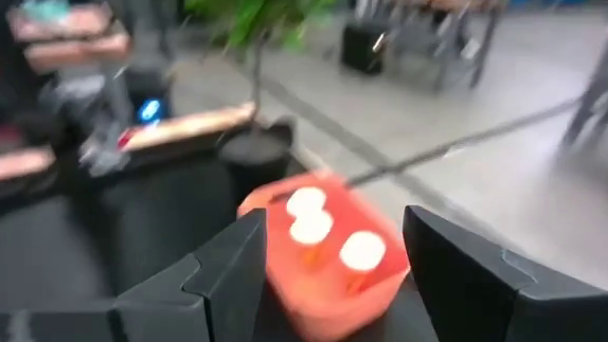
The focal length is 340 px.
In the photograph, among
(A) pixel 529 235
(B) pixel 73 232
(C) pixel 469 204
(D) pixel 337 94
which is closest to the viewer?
(B) pixel 73 232

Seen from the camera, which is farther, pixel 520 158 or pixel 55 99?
pixel 520 158

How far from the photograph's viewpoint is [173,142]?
70.3 cm

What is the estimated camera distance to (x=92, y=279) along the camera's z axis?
444 millimetres

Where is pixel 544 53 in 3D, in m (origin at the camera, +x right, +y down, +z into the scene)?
(2.829, -1.380, 3.931)

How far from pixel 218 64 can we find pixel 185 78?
0.52 meters

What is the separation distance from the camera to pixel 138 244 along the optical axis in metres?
0.49

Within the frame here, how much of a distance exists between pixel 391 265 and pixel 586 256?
1.58 meters

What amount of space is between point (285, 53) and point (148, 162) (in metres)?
3.84

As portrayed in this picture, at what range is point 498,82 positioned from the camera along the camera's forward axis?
3.28m

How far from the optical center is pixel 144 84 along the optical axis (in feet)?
7.13

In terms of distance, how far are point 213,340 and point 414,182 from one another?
6.510ft

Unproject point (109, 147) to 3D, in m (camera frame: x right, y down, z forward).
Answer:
(-0.358, -0.043, 0.638)

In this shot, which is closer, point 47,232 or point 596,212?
point 47,232

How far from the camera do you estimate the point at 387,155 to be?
7.205ft

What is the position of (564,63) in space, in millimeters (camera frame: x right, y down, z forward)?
(2861, -1188, 3680)

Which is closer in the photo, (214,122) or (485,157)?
(214,122)

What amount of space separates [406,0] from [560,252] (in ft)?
8.48

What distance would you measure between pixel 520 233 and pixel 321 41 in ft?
12.09

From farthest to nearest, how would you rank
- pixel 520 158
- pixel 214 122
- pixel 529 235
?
pixel 520 158
pixel 529 235
pixel 214 122

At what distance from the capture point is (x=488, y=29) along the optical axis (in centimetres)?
301.9

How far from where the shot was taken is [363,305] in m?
0.34

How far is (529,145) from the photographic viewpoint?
227.6 cm
